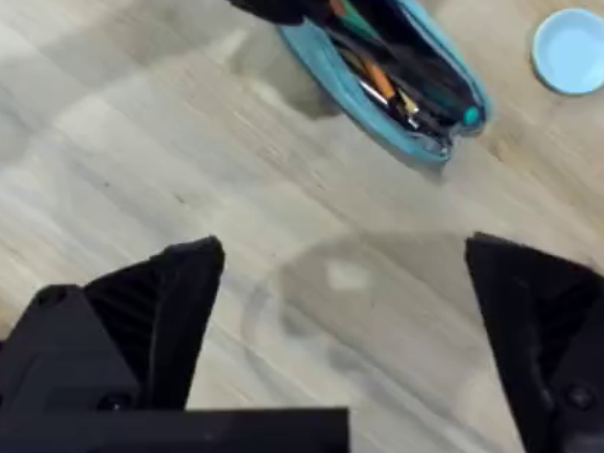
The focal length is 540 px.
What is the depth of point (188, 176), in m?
0.494
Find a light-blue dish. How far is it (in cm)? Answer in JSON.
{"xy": [573, 41], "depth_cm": 50.0}
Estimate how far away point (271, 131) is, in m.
0.497
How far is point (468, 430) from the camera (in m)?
0.504
